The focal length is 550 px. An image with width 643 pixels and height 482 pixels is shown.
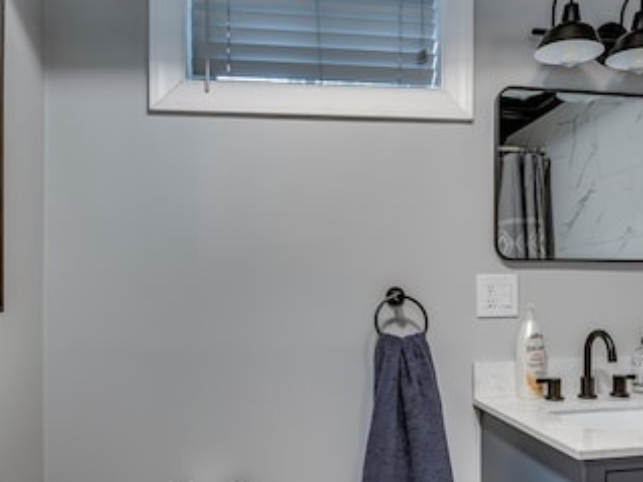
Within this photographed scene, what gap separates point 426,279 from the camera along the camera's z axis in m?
1.62

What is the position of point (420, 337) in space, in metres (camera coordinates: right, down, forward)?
(0.28, 0.28, 1.54)

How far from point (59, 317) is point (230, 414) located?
1.74ft

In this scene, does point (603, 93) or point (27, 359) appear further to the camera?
point (603, 93)

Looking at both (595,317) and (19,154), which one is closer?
(19,154)

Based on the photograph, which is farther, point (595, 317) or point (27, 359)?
point (595, 317)

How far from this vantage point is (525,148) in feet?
5.56

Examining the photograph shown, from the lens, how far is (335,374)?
61.9 inches

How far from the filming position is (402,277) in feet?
5.29

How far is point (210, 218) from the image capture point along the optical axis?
1560mm

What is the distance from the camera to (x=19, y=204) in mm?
1357

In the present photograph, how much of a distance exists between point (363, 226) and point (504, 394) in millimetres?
660

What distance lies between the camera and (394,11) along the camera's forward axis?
1.73 meters

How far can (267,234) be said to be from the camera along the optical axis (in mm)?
1574

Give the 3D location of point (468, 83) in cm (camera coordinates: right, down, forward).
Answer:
(44, -47, 167)

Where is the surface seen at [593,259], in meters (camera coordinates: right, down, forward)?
(0.86, 0.06, 1.70)

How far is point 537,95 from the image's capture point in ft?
5.61

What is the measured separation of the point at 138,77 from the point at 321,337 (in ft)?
2.90

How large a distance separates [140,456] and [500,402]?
40.4 inches

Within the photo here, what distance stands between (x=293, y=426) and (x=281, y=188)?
0.68 meters

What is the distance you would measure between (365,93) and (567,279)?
839 millimetres
